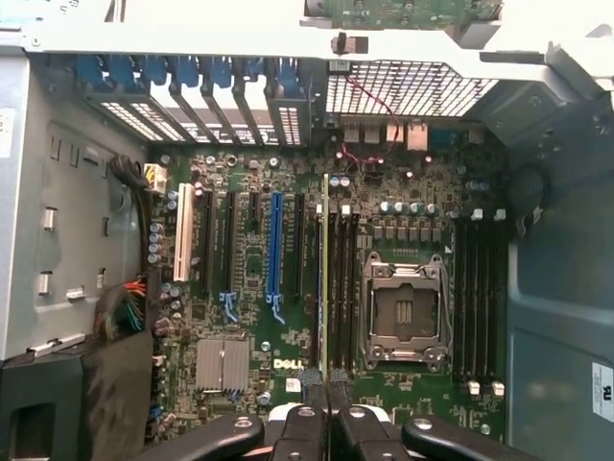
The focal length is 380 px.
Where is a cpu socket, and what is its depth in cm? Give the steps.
Position in the image: (404, 300)
Opposite edges: (404, 361), (408, 264)
Apparent size = √((408 − 404)² + (361 − 264)²) = 97 px
Actual size ≈ 8.4 cm
Distance from the camera = focal length × actual size ÷ apparent size = 380 × 8.4 ÷ 97 = 32.9 cm
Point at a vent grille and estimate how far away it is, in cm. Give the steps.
Position in the image: (414, 88)
Opposite edges: (329, 86), (489, 90)
Apparent size = √((489 − 329)² + (90 − 86)²) = 160 px
Actual size ≈ 11.0 cm
Distance from the camera = focal length × actual size ÷ apparent size = 380 × 11.0 ÷ 160 = 26.1 cm
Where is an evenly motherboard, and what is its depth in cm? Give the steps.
Position in the image: (363, 256)
Opposite edges: (163, 286), (504, 285)
Apparent size = √((504 − 163)² + (286 − 285)²) = 341 px
Actual size ≈ 30.3 cm
Distance from the camera = focal length × actual size ÷ apparent size = 380 × 30.3 ÷ 341 = 33.8 cm
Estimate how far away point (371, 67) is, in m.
0.212
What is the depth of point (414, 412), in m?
0.329
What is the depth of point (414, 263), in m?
0.337
